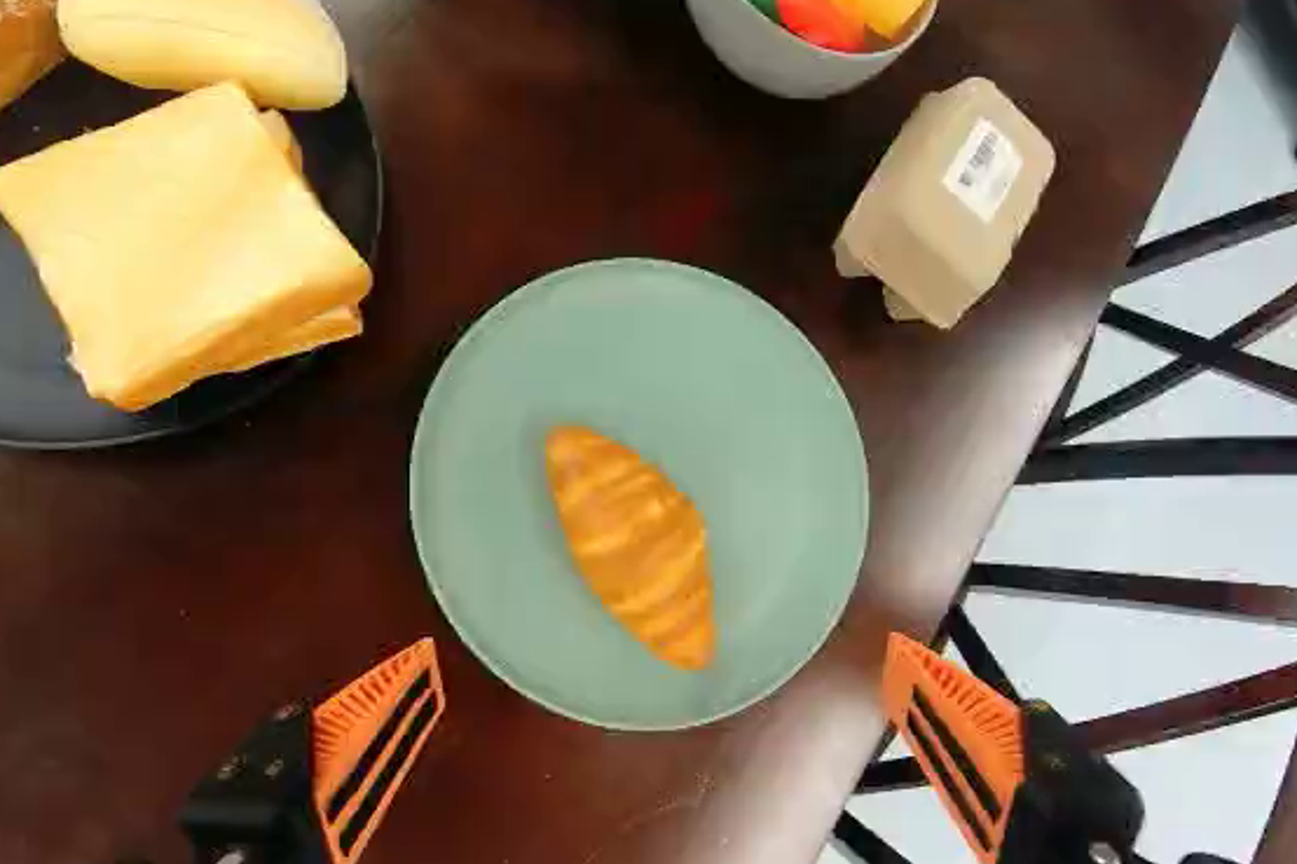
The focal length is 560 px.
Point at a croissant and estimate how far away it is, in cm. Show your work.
Pixel: (633, 546)
Endpoints: (609, 438), (668, 662)
Apparent size = sqrt((668 - 609)^2 + (662 - 438)^2) = 232 px
Physical size ≈ 11.9 cm
Depth = focal length * physical size / apparent size = 560 * 11.9 / 232 = 28.7 cm
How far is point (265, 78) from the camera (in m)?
0.238
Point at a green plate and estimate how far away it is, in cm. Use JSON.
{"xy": [776, 455], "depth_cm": 33.2}
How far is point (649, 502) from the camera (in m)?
0.271
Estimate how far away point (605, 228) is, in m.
0.324
